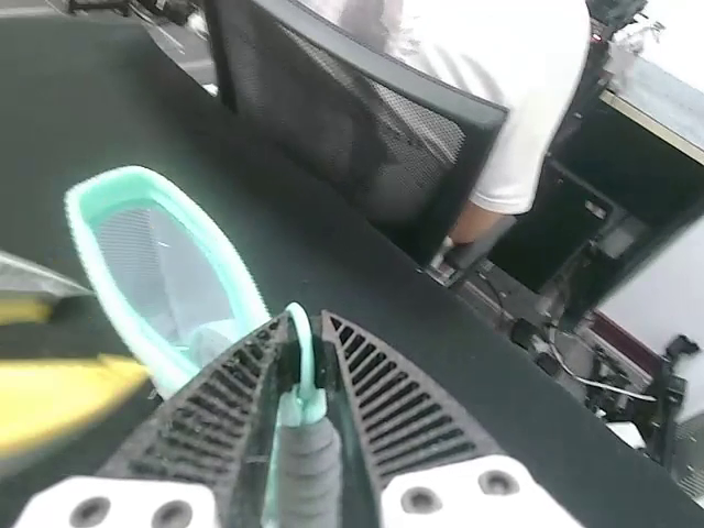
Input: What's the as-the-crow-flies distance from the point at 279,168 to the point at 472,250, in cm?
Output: 41
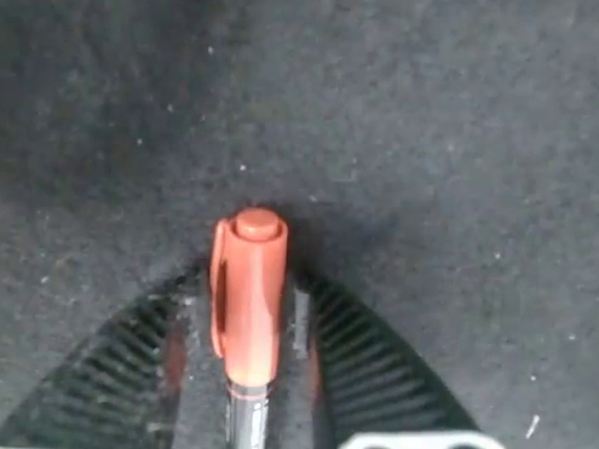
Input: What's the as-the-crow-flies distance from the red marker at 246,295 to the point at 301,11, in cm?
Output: 6
